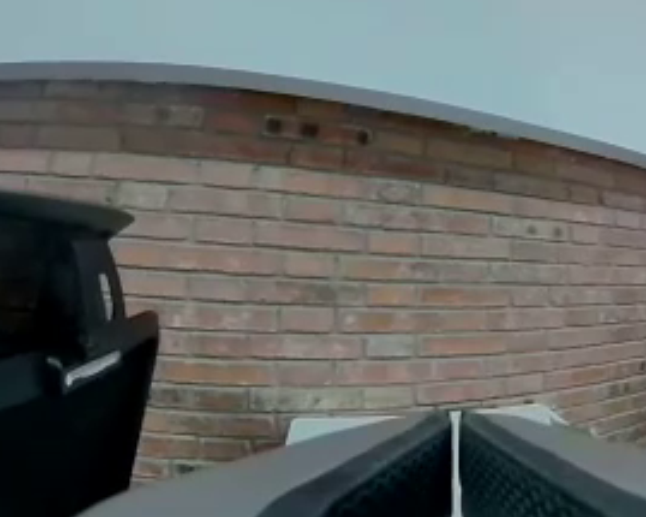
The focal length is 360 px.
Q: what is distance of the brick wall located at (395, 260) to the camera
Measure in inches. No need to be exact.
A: 32 in
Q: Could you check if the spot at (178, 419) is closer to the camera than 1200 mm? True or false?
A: True
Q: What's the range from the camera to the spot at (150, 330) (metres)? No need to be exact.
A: 0.58 m
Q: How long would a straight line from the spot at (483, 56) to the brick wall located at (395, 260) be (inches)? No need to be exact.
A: 20 in
